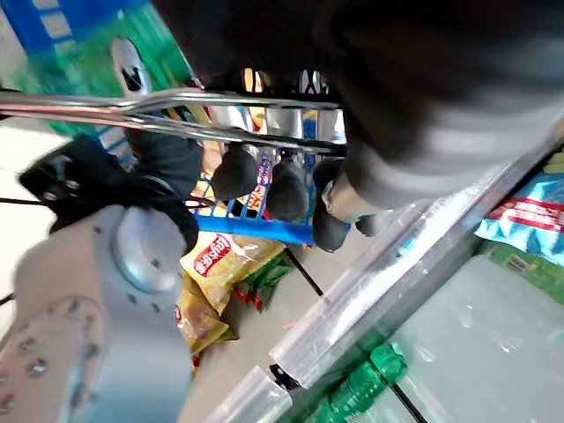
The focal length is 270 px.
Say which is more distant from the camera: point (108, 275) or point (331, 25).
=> point (108, 275)
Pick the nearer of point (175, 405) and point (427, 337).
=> point (175, 405)
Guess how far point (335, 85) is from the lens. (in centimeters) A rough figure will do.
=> 7
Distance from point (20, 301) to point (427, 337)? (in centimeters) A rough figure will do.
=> 54
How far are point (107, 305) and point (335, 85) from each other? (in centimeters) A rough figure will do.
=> 12
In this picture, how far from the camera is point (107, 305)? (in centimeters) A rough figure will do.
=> 12
